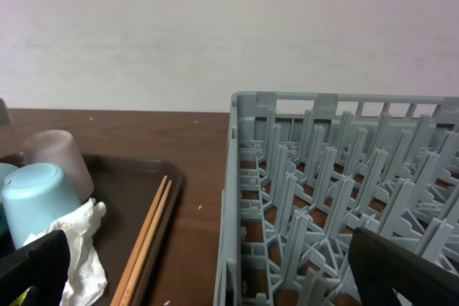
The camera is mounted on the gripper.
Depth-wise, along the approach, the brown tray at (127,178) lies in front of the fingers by 10.9 in.
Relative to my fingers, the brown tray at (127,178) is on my left.
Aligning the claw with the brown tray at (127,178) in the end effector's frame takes 4.7 in to the left and 5.1 in down.
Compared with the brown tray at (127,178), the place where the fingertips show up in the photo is lower.
